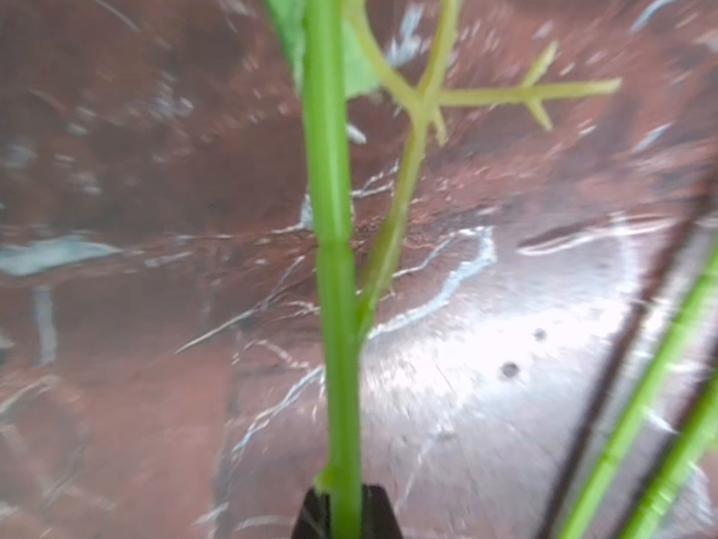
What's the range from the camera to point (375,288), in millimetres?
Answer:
125 mm.
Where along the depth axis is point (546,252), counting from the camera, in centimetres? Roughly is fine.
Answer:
12 cm.
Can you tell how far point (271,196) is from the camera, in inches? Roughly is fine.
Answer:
5 in.
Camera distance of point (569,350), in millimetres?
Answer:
131 mm.
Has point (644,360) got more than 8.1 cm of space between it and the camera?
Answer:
Yep.
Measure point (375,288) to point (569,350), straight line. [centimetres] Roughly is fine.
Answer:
5 cm.
